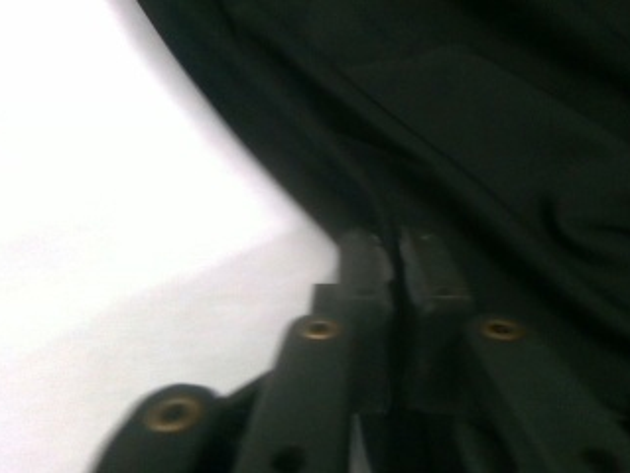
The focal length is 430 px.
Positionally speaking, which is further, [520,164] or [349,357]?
[520,164]

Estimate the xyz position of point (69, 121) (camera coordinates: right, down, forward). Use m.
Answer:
(-0.064, -0.030, 0.116)

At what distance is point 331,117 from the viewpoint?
4.59 inches

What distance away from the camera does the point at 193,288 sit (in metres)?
0.108

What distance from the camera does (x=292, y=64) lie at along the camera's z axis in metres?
0.117

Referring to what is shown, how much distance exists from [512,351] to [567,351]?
56 mm

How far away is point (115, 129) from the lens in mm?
117

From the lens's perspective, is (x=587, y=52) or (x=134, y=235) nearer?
(x=134, y=235)

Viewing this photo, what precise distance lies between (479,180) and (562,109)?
52 millimetres

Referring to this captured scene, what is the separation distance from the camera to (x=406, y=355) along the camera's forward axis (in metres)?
0.079

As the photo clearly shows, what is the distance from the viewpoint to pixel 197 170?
0.117m

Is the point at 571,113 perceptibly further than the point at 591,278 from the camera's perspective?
Yes

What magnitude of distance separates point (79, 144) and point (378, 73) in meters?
0.085

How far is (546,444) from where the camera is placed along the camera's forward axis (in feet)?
0.152

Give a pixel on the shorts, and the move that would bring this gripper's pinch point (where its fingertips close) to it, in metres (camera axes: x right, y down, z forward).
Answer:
(540, 148), offset (0.054, -0.036, 0.019)

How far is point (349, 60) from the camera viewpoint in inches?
5.01

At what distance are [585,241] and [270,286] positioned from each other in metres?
0.090

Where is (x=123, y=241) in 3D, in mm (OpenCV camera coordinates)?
(-47, 1, 109)
